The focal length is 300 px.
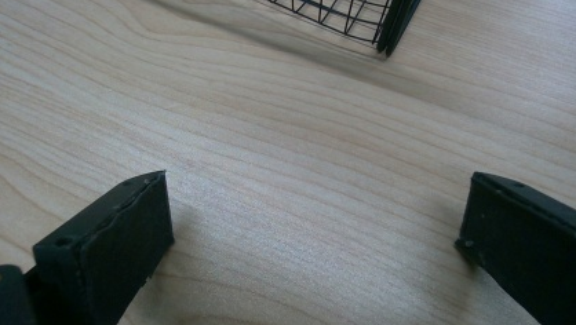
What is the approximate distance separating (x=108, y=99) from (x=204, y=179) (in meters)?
0.054

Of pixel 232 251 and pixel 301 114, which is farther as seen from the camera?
pixel 301 114

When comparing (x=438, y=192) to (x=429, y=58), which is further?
(x=429, y=58)

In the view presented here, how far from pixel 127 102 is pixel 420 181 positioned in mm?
115

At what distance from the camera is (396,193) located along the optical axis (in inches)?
4.04

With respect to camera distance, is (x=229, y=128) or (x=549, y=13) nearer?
(x=229, y=128)

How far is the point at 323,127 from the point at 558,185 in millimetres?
86

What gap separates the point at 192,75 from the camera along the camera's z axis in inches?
4.89

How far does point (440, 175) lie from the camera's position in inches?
4.16

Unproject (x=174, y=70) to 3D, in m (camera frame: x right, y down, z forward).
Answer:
(-0.048, -0.038, 0.125)

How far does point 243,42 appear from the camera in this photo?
0.436ft

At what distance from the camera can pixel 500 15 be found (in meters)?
0.143

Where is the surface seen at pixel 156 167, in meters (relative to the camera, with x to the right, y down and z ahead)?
(-0.046, 0.002, 0.105)

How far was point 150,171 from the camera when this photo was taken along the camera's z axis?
105 millimetres

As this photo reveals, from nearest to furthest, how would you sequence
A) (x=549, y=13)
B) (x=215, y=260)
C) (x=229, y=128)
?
(x=215, y=260)
(x=229, y=128)
(x=549, y=13)

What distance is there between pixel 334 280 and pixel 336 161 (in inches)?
1.58

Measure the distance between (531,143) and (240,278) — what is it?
4.58 inches

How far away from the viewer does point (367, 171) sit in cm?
10.6

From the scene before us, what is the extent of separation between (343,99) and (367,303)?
74 mm

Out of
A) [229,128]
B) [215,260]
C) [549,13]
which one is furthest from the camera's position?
[549,13]

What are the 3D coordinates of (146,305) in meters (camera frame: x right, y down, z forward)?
(-0.041, 0.042, 0.087)

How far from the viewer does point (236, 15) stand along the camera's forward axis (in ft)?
0.461

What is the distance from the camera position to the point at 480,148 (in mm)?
111
